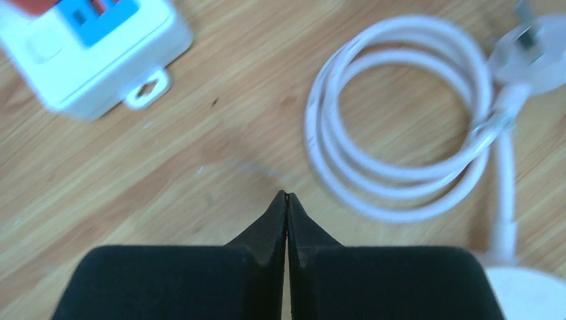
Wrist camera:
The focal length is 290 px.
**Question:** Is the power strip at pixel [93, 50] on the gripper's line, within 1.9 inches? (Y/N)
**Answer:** N

